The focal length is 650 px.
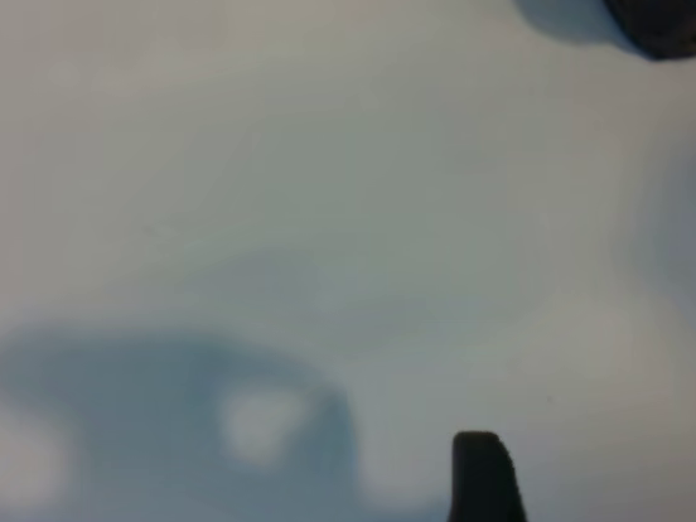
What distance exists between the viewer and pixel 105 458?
30.0 cm

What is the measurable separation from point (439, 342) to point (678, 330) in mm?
120

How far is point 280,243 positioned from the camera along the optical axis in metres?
0.327

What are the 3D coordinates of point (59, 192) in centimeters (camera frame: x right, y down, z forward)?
(-14.5, -3.5, 33.1)

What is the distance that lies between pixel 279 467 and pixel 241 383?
0.042 m

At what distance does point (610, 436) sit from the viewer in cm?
30.7

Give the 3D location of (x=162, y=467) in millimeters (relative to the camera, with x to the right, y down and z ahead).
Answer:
(-84, 93, 299)

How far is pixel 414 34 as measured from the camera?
1.222 ft

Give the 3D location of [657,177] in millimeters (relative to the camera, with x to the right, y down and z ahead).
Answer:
(164, -44, 346)

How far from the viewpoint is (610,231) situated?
0.337 metres

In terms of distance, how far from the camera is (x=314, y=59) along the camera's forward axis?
0.360 meters

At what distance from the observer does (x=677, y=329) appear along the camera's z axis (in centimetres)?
32.5

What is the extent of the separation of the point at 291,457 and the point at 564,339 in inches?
5.63

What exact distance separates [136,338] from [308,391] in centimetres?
8.6

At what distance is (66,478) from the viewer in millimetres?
296

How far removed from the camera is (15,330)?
313mm

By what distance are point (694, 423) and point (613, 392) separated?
0.039 meters

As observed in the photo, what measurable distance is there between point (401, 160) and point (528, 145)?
6.9 centimetres
